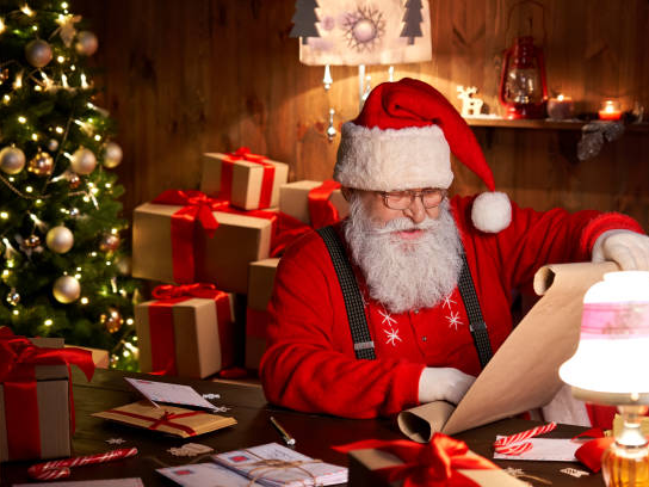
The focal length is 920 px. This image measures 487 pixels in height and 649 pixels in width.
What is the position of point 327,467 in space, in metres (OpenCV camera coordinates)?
(0.00, 0.36, 1.50)

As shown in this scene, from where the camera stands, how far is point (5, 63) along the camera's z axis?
3.59 meters

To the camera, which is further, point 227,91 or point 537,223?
point 227,91

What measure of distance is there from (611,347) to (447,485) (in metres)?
0.26

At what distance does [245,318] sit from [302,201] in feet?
1.82

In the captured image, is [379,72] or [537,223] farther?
[379,72]

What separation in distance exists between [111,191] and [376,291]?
2.17 m

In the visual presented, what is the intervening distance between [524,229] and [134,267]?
2331 millimetres

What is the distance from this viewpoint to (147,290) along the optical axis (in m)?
4.51

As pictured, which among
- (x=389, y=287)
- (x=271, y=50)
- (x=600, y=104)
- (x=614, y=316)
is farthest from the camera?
(x=271, y=50)

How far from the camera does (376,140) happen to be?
219cm

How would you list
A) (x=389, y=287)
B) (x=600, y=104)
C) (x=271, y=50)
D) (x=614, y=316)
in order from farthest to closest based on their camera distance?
(x=271, y=50) → (x=600, y=104) → (x=389, y=287) → (x=614, y=316)

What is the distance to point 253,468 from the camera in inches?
58.9

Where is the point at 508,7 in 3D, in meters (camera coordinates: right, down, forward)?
(0.70, -0.90, 3.53)

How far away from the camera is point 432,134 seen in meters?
2.20

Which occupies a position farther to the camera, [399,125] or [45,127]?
[45,127]

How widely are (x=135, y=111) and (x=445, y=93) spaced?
1.60 meters

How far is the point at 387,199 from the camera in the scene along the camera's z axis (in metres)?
2.21

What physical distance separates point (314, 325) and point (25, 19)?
2.20 meters

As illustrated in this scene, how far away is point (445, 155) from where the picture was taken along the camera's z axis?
2224 mm

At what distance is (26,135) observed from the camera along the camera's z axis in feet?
11.7

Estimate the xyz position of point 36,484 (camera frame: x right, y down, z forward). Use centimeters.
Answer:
(-46, 38, 147)

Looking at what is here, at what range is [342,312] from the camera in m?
2.13
